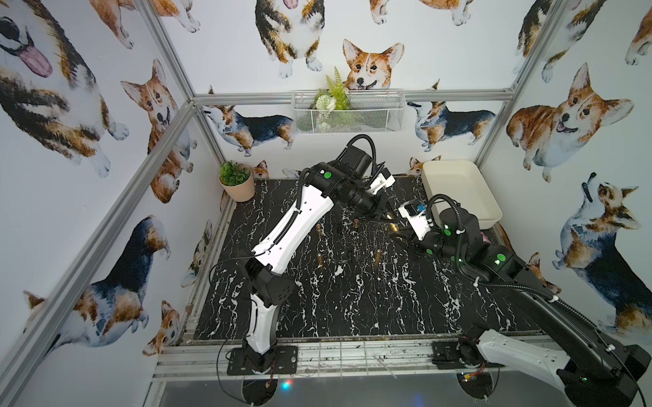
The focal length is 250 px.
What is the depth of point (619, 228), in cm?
62.2
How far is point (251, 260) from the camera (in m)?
0.48
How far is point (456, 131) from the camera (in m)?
1.09
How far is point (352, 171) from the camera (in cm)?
56.4
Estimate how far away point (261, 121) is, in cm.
103.7
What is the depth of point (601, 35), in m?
0.71
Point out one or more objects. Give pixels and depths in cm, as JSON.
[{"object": "small potted green plant", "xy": [237, 179], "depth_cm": 105.2}, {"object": "aluminium front rail frame", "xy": [375, 358], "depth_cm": 76.2}, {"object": "artificial fern with white flower", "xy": [334, 97], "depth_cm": 83.2}]
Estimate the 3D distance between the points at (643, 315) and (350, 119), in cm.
90.1
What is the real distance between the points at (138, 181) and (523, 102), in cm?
127.0
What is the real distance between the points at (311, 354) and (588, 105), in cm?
106.3
